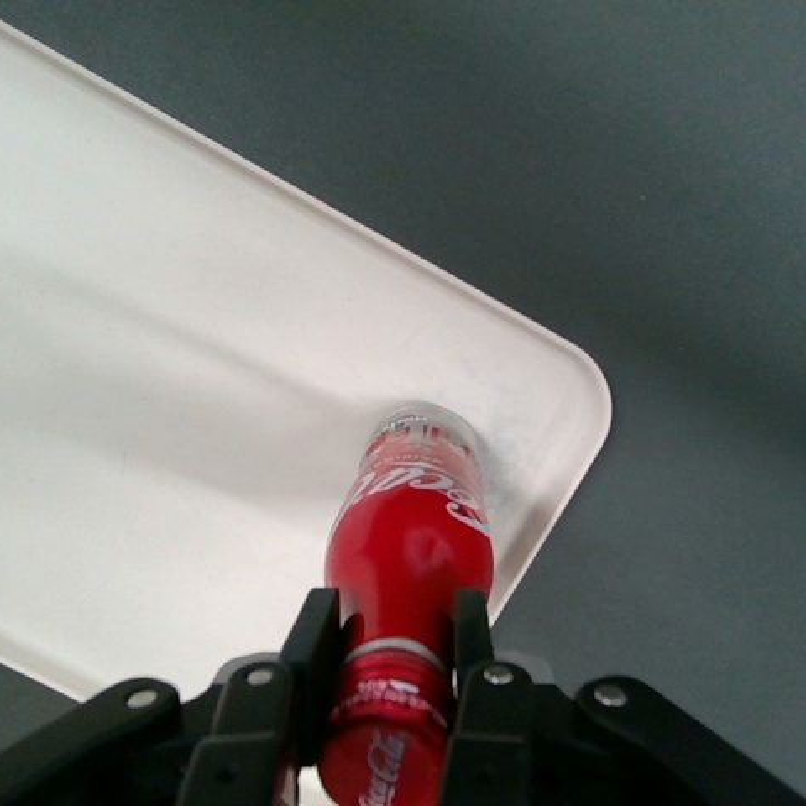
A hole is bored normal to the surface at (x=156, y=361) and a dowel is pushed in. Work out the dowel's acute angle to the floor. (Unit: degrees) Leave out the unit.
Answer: 90
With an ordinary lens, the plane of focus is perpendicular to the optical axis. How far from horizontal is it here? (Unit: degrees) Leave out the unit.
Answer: 9
